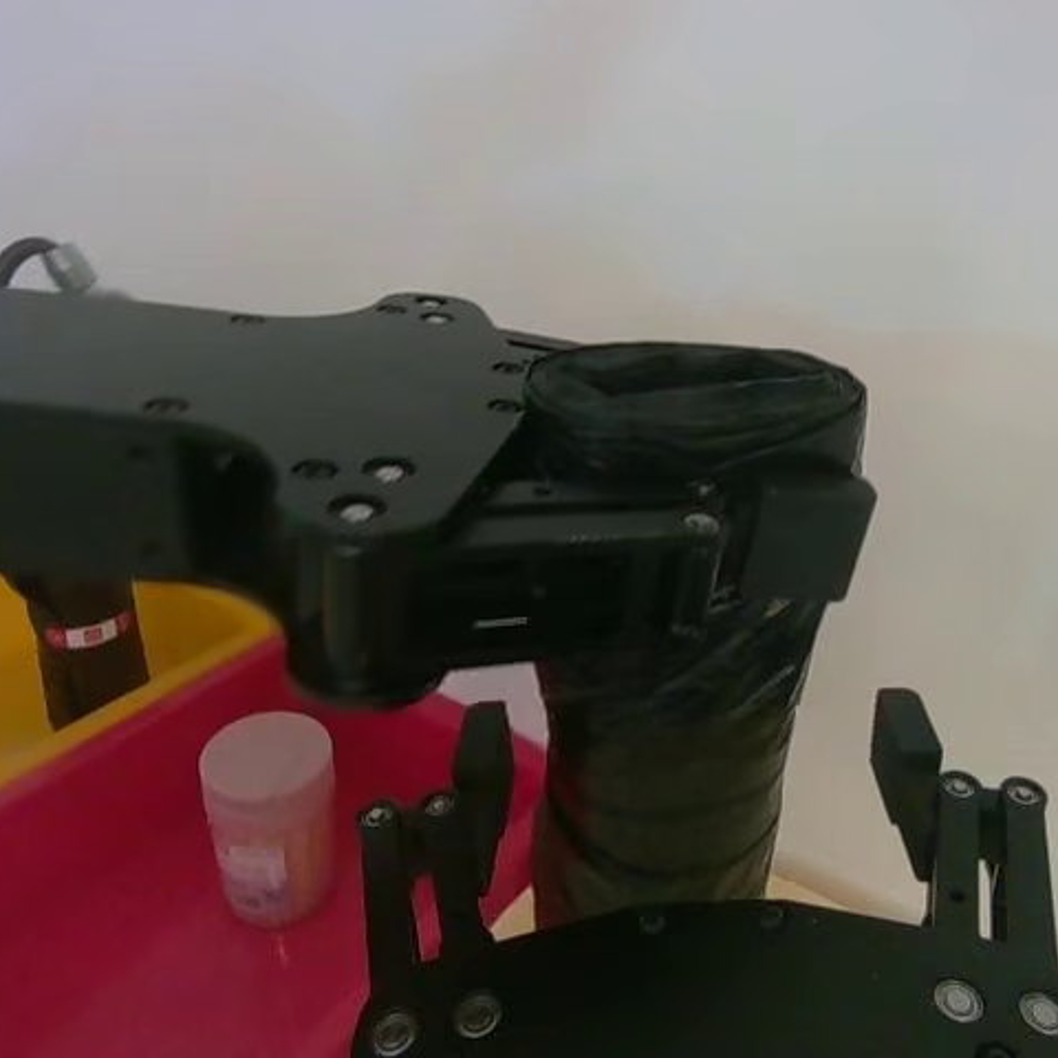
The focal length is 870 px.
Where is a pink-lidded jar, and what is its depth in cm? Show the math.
Position in the image: (265, 770)
Endpoints: (262, 712), (278, 923)
Size in the image = √((278 − 262)² + (923 − 712)²) = 212 px
Physical size ≈ 8.8 cm
Distance from the camera = focal length × physical size ÷ size in the image = 870 × 8.8 ÷ 212 = 36.1 cm
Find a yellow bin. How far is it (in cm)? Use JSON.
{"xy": [197, 629], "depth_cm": 45.9}
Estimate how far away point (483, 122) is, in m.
0.294
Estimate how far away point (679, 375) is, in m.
0.134
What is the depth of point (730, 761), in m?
0.144
